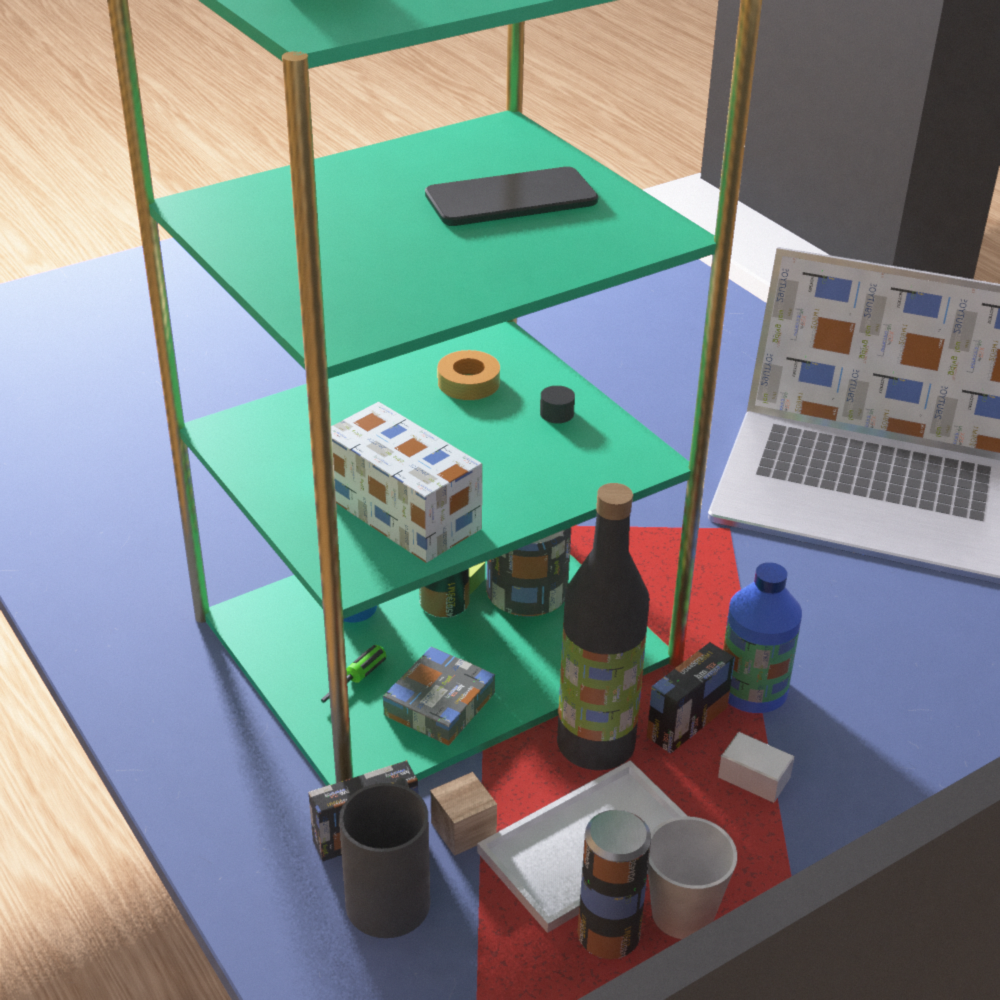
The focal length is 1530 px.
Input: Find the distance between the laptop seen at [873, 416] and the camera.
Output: 1.87 m
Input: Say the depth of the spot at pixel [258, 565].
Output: 1.68 m
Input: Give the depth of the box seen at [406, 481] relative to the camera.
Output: 1.28 m
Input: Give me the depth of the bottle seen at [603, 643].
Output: 1.35 m
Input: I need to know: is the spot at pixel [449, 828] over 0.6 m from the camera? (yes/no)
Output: Yes
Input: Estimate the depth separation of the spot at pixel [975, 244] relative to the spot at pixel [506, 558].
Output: 1.56 m
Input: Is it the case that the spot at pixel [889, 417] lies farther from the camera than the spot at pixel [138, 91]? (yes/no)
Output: Yes
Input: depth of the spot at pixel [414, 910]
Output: 1.29 m
